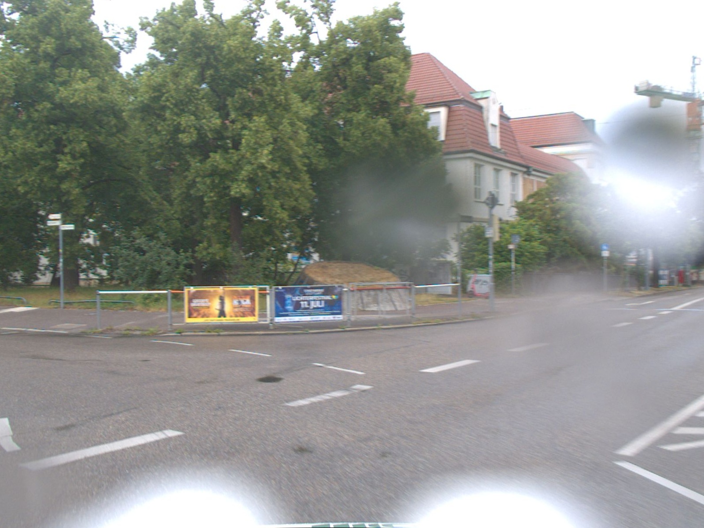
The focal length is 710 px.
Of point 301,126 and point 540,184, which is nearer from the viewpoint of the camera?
point 301,126

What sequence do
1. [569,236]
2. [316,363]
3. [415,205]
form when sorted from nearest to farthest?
[316,363] < [415,205] < [569,236]

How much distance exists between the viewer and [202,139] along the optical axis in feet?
75.4

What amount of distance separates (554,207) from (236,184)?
35211mm

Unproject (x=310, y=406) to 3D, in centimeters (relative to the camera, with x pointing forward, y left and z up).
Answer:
(768, 45, -147)

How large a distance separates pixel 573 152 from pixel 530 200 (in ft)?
105

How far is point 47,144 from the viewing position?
25088mm

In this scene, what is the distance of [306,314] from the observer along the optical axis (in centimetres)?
1847

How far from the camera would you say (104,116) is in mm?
26352

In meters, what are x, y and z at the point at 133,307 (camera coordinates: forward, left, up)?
(22.39, 6.94, -1.33)

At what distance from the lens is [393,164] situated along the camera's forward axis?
31.0 m

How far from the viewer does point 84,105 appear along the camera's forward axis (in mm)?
26170

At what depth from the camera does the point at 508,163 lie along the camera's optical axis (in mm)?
53948

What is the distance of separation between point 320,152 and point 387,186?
472 centimetres

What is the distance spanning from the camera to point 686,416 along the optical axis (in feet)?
23.3

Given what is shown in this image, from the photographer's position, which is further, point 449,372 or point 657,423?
point 449,372

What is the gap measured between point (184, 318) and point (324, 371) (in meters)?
10.4

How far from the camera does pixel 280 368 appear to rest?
34.5ft

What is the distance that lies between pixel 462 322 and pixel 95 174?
685 inches

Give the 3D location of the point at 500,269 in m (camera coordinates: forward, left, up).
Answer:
(34.08, -7.07, -0.22)

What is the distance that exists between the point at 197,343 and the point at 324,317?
15.1 ft

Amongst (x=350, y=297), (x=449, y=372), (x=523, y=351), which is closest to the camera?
(x=449, y=372)

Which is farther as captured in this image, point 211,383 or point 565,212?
point 565,212
